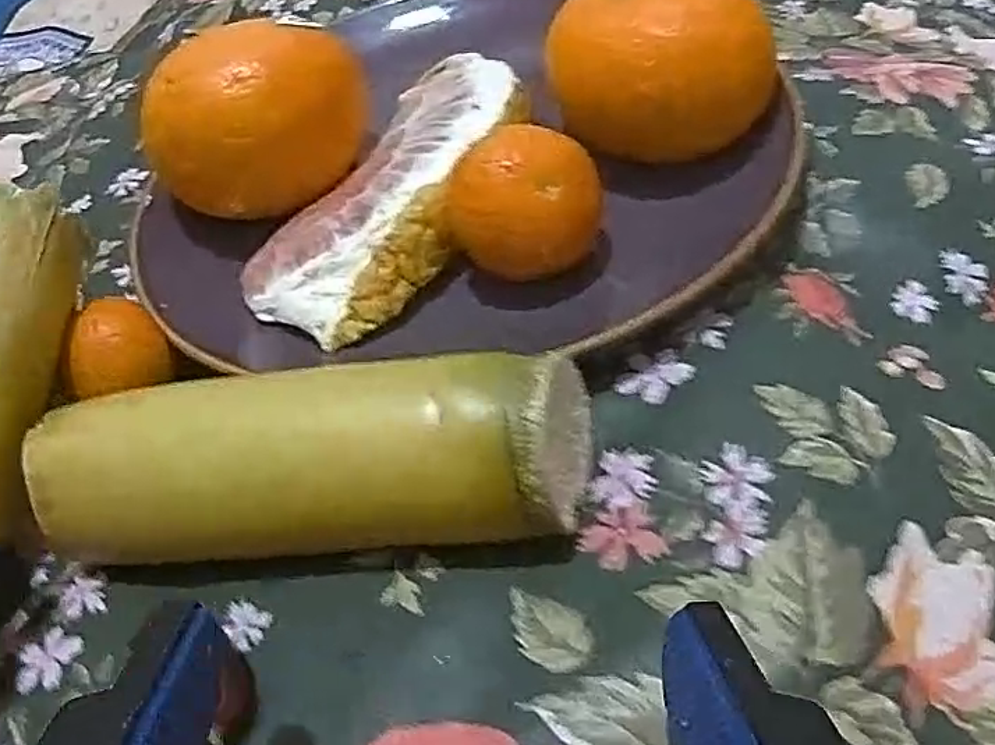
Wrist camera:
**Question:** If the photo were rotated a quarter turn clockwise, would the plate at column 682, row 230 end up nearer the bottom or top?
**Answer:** bottom

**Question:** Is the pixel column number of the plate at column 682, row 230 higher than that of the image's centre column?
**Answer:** yes

